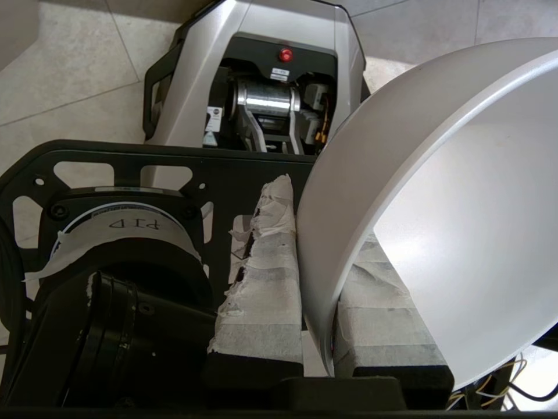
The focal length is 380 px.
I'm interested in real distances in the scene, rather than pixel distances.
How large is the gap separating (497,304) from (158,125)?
78.6 centimetres

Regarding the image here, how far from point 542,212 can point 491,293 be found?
46 mm

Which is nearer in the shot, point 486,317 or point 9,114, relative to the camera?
point 486,317

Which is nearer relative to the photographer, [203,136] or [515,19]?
[203,136]

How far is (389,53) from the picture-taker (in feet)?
3.76

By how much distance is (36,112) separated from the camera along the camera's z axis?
91.7 cm

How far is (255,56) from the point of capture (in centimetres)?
80.3

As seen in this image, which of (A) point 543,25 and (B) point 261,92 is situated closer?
(B) point 261,92

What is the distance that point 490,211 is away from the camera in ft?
0.59

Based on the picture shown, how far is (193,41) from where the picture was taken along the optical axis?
30.06 inches

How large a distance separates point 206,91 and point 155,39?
0.26 metres

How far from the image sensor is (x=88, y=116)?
3.158 ft

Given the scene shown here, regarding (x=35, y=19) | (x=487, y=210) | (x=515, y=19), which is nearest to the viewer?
(x=487, y=210)

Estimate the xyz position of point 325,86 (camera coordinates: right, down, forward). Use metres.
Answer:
(0.109, -0.286, 0.884)

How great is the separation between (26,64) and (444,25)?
1156mm

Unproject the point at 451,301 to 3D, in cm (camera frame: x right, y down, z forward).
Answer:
(8.6, 4.6, 18.7)

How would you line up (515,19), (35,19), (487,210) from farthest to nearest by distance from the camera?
(515,19) → (35,19) → (487,210)

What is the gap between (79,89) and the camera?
0.93 meters

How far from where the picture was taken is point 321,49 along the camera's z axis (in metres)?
0.84

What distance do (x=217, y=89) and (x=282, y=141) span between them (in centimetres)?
18.5

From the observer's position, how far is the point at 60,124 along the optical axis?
0.95 meters

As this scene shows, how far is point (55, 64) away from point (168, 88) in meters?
0.32

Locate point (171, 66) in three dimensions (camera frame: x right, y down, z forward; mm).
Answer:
(-223, -296, 784)
